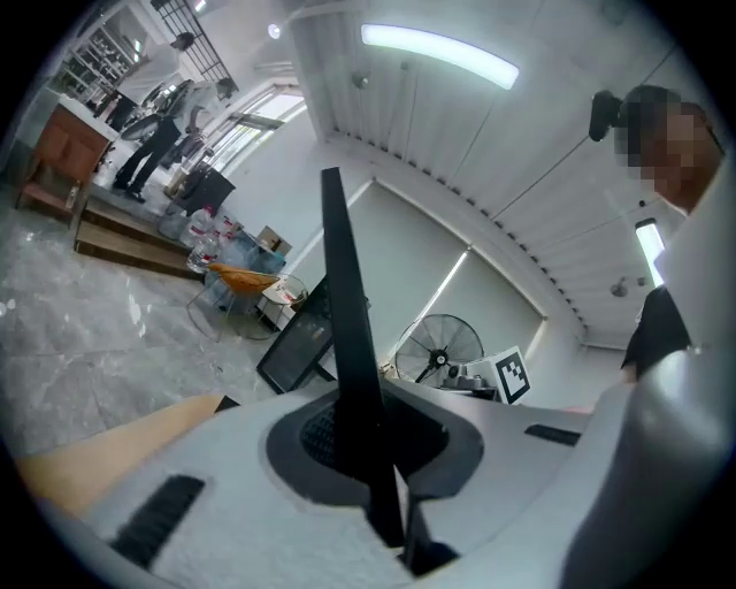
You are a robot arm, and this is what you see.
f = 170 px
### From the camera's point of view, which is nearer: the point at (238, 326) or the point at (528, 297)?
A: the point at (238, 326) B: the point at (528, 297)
A

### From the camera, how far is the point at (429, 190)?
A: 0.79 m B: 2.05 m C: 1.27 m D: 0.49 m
B

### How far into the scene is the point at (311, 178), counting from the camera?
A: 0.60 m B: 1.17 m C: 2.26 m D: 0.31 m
C

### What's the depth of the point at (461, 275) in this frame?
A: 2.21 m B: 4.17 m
A

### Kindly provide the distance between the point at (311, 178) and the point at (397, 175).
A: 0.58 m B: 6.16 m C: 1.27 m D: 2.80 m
C

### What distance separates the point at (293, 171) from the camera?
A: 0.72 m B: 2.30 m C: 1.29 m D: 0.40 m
B

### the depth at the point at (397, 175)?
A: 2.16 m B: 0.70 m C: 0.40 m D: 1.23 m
A

